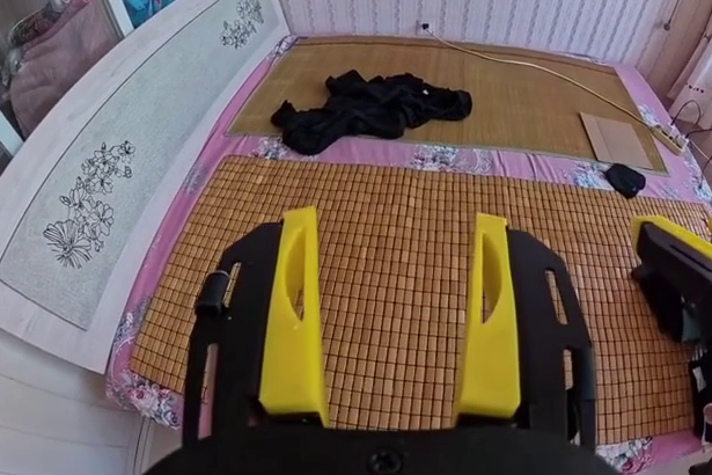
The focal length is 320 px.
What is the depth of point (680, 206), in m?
0.948
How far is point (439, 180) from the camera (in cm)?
101.0
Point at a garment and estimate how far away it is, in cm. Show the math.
Pixel: (357, 108)
Opposite edges: (273, 124), (449, 89)
Size in pixels = sqrt((449 - 273)^2 + (124 - 89)^2) = 179 px
Actual size: about 69.0 cm
Depth = focal length * actual size / size in pixels = 320 * 69.0 / 179 = 123.4 cm
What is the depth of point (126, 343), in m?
0.682
